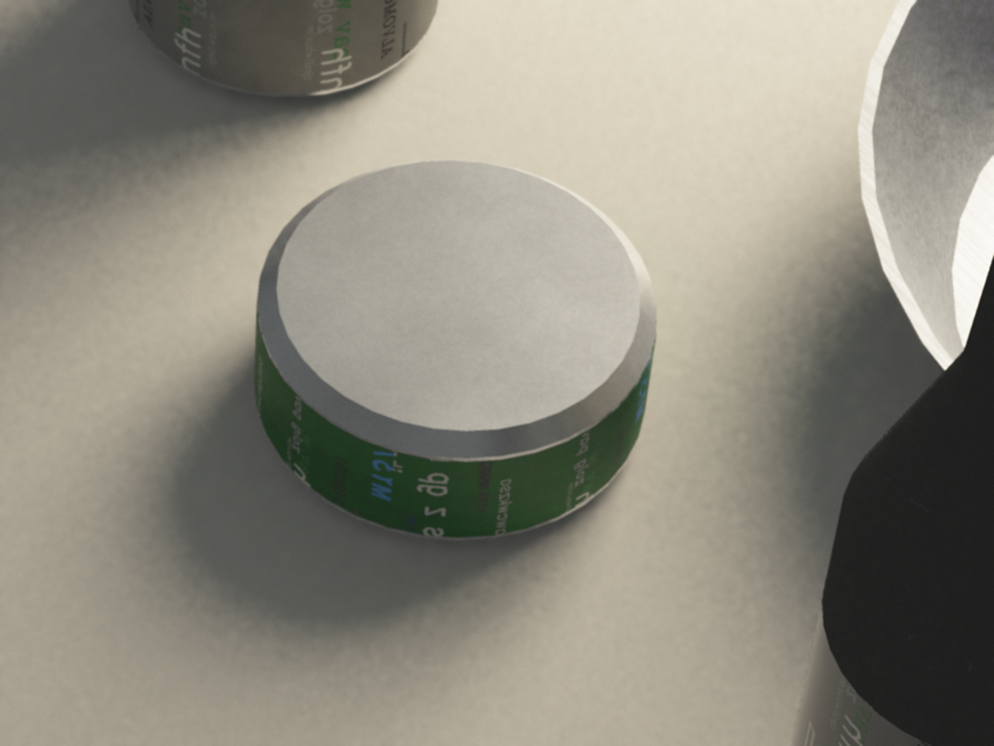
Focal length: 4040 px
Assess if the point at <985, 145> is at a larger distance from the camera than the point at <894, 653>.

yes

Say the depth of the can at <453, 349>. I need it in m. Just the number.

0.842

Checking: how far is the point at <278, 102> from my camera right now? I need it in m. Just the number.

0.935

